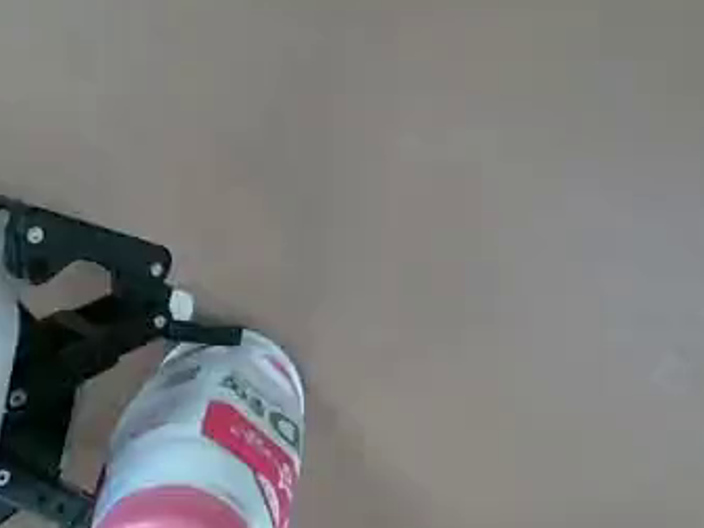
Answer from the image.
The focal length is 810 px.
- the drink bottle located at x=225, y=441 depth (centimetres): 20.1
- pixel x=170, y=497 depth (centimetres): 16.9
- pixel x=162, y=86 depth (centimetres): 34.9
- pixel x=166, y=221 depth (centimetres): 35.2
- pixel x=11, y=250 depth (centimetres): 22.1
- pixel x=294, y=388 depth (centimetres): 33.0
